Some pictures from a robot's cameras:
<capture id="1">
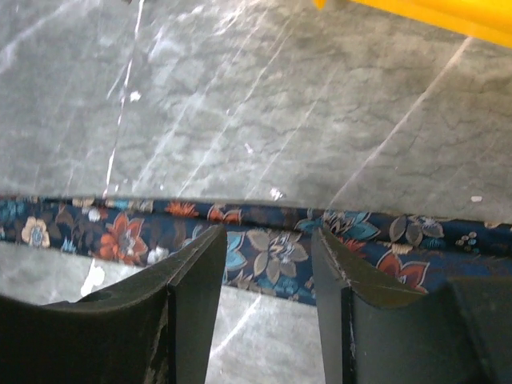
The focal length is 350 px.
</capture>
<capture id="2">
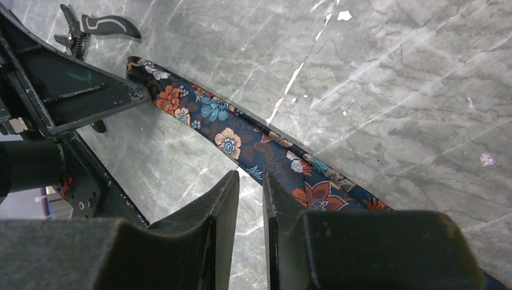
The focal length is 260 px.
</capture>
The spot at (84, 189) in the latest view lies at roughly 324 mm from the camera.
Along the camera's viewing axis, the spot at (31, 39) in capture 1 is 258 mm out.
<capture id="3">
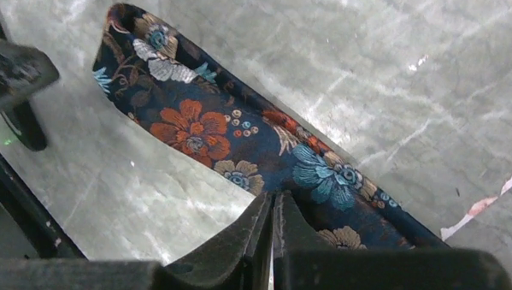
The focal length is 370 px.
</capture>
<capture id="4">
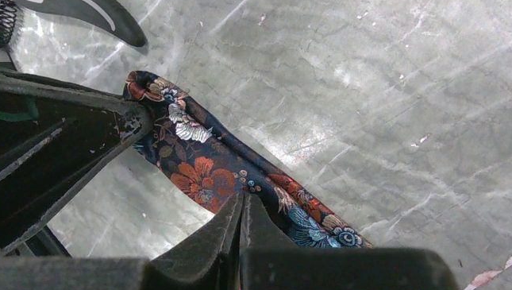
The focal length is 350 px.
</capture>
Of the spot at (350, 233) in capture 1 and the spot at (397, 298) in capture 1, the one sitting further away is the spot at (350, 233) in capture 1.
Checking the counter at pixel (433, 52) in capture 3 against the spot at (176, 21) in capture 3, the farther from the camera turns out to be the spot at (176, 21) in capture 3.
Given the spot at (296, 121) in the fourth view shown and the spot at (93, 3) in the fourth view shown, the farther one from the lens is the spot at (93, 3) in the fourth view shown.
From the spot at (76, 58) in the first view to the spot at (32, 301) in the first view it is 185 mm.
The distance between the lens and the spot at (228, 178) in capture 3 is 156 mm.
